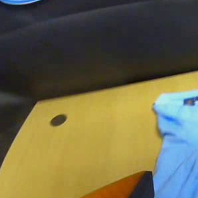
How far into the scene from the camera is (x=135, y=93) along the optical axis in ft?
1.932

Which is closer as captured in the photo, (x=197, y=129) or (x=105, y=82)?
(x=197, y=129)

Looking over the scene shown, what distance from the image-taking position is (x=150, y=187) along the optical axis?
138mm

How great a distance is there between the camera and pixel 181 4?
1.377ft

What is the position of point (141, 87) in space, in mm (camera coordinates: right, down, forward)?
(123, -38, 611)

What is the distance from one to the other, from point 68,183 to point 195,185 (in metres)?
0.242

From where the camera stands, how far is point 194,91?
494 millimetres

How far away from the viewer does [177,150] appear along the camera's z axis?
1.137 feet

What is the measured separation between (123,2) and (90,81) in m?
0.278

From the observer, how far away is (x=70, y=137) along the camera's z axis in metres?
0.521

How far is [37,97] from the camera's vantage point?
70.8 cm

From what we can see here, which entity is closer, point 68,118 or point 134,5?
point 134,5

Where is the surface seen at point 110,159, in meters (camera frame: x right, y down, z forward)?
(0.013, 0.133, 0.413)

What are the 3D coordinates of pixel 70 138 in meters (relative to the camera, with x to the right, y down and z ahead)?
(-0.077, 0.106, 0.514)

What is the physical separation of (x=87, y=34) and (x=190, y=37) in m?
0.266

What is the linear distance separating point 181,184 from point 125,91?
14.96 inches

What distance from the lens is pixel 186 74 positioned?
58.0 cm

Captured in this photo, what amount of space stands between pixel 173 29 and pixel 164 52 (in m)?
0.081

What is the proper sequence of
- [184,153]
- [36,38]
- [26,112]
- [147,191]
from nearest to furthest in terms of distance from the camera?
[147,191] → [184,153] → [36,38] → [26,112]

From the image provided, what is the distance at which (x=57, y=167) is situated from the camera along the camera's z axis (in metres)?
0.445

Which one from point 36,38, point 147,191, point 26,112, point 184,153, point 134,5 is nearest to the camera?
point 147,191

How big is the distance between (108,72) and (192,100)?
254 mm

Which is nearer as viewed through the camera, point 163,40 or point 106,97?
point 163,40
